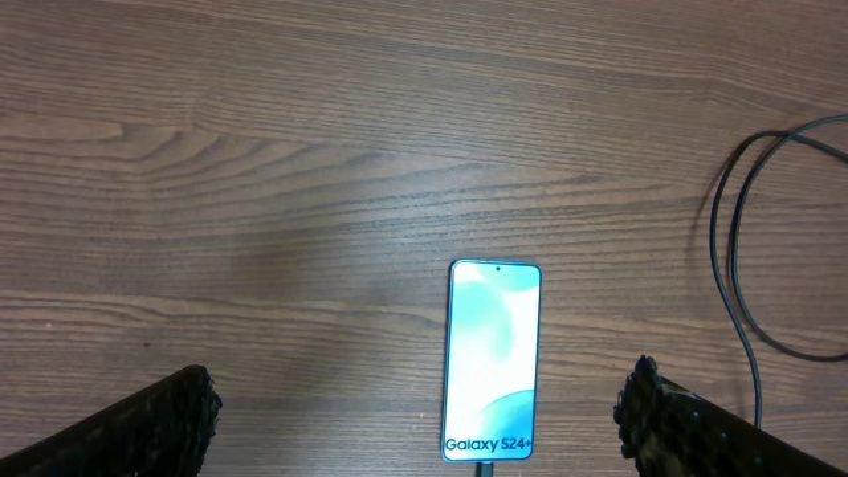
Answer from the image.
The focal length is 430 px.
Query: What side-to-side motion aligns the claw with the phone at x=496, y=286? I need it in centimeters. Number only. Positive means right.
Result: 5.7
Query: How far away along the pointing direction is the phone from the gripper fingertips? I need it in centimeters. Number only.
Result: 22.2
